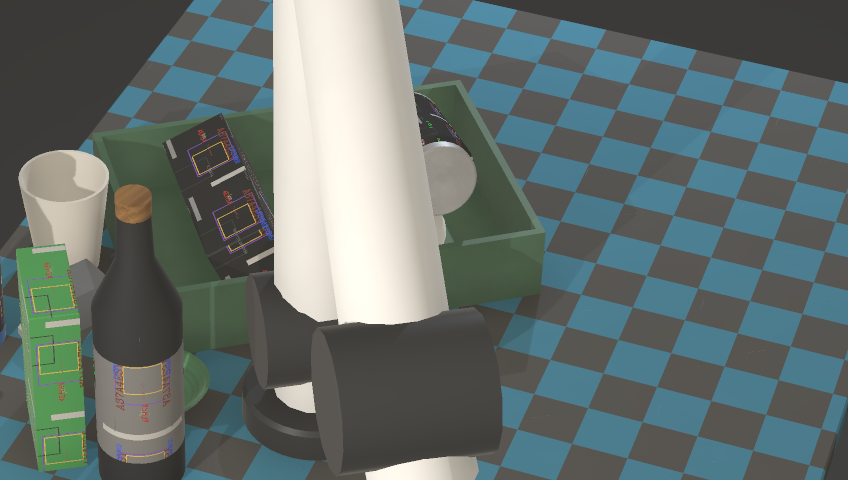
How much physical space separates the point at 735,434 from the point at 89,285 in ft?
2.006

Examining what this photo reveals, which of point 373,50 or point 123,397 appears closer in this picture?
point 373,50

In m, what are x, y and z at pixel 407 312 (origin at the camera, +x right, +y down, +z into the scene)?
(-0.011, 0.049, 1.767)

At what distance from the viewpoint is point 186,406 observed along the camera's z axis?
2319 mm

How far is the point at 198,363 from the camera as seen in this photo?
2367 mm

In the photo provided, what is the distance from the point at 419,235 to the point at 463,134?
0.840 m

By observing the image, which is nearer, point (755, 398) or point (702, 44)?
point (755, 398)

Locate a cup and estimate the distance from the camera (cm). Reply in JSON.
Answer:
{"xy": [66, 201], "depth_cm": 250.2}

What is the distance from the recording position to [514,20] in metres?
2.872

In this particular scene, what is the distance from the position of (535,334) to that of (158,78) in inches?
21.92

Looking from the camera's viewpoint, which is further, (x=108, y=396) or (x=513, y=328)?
(x=513, y=328)

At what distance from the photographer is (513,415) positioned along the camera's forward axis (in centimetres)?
236.0

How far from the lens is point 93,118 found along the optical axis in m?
3.820

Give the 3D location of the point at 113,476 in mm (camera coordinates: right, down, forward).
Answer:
(-269, 205, 2250)

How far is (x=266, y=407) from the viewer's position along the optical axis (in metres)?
2.302

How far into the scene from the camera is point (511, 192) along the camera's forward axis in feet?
8.242

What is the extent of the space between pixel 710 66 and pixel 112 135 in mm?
679

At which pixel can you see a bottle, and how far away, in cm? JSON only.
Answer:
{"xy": [138, 354], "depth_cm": 215.5}

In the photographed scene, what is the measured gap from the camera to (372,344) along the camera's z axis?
1.741 meters
